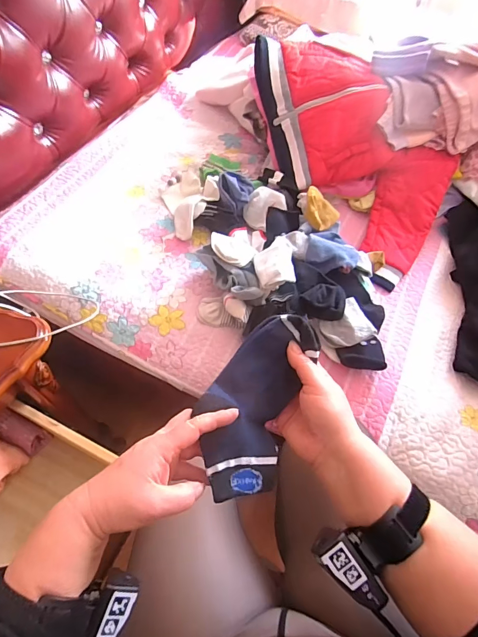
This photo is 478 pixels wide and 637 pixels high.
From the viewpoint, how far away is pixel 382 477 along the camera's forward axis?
0.340 metres

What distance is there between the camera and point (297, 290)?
0.618 metres

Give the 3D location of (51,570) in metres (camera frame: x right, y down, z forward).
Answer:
(-0.142, 0.191, 0.283)

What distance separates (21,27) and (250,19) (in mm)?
709

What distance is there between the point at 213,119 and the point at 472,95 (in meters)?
0.578

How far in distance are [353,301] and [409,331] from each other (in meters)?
0.134

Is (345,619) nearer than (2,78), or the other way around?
(345,619)

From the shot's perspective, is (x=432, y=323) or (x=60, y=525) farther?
(x=432, y=323)

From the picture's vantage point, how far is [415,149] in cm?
75.7

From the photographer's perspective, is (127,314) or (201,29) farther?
(201,29)

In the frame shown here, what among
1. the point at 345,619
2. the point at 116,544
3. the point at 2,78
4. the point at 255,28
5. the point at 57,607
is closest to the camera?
the point at 57,607

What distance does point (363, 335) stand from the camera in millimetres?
604

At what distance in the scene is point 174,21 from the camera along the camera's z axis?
983 mm

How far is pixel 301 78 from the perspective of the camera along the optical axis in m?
0.738

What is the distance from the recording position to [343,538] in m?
0.330

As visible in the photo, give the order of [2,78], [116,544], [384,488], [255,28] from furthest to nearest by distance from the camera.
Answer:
[255,28], [2,78], [116,544], [384,488]

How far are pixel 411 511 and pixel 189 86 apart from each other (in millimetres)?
1046

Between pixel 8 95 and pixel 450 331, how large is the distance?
3.045 ft

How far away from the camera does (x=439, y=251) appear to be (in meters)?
0.768

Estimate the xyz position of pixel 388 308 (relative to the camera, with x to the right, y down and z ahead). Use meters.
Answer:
(0.282, -0.018, 0.706)

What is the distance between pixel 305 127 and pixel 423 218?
0.993ft

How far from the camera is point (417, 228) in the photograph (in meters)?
0.768

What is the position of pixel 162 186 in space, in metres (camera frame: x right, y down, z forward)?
(-0.164, -0.285, 0.805)
